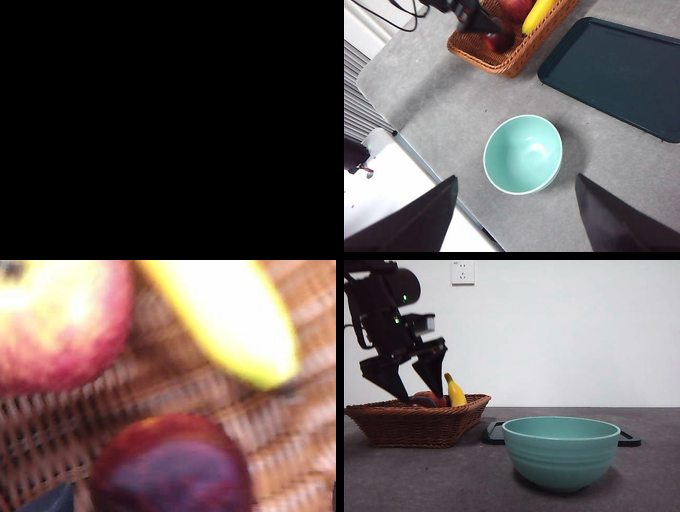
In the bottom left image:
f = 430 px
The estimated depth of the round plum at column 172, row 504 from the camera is 128 mm.
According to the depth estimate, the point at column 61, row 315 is 129 mm from the camera.
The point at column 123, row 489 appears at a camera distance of 134 mm.
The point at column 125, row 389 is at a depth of 192 mm.
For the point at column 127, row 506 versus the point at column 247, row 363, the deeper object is the point at column 247, row 363.
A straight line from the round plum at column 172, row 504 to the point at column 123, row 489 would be 16 mm long.
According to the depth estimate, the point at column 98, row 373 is 154 mm from the camera.
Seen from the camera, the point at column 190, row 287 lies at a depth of 159 mm.
